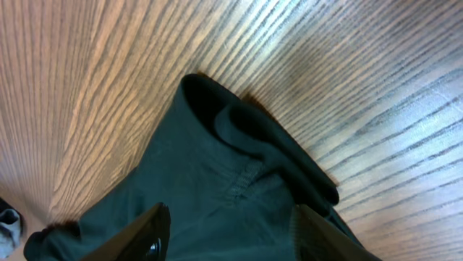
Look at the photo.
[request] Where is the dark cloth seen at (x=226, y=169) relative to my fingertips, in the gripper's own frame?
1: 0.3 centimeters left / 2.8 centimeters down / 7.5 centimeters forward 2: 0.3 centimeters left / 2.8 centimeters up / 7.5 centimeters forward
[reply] 1
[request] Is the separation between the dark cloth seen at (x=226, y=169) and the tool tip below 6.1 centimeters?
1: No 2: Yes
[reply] 1
